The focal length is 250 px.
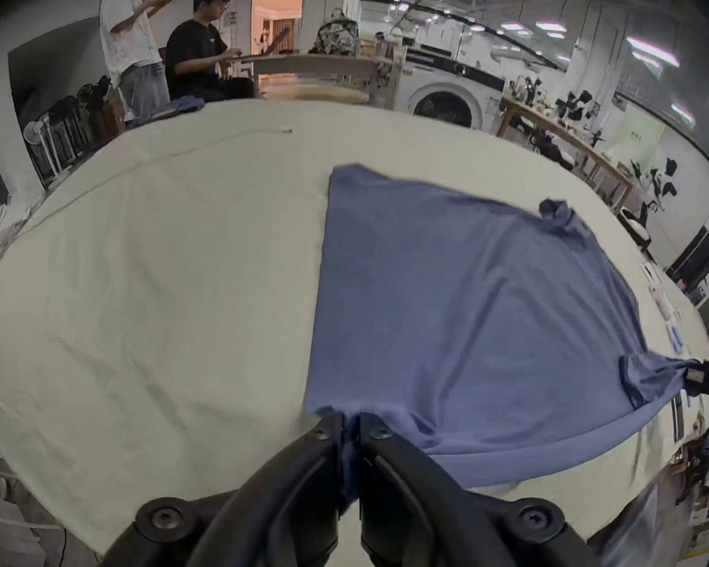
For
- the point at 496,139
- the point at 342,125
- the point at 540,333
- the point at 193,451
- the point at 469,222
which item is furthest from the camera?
the point at 496,139

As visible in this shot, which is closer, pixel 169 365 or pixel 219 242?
pixel 169 365

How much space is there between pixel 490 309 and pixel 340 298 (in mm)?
178

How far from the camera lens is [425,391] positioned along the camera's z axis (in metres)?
0.205

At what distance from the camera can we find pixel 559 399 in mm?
194

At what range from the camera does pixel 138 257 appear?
23.8 cm

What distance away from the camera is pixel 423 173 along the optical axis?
0.449m

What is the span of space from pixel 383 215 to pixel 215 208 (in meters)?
0.233

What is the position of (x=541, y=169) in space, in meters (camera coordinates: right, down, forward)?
(0.691, -0.436, 0.717)

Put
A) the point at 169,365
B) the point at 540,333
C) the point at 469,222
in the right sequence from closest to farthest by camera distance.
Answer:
1. the point at 169,365
2. the point at 540,333
3. the point at 469,222

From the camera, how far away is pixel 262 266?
10.25 inches

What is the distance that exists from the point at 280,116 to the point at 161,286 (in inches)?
23.64

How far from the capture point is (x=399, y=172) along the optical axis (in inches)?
17.00

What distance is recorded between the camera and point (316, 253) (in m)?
0.284

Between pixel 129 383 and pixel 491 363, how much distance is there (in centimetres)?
33.5

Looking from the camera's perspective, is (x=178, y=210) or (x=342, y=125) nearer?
(x=178, y=210)

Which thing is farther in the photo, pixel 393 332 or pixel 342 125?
pixel 342 125

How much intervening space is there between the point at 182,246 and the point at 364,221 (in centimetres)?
23.3

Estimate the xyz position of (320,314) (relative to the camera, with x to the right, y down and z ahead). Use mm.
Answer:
(-32, 29, 239)

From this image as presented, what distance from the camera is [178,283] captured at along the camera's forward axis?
0.228 m

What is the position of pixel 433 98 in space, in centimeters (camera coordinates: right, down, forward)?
(45.1, -105.7, 115.2)

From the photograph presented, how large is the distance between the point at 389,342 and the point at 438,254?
0.467 feet

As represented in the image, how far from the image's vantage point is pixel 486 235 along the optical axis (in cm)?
35.2
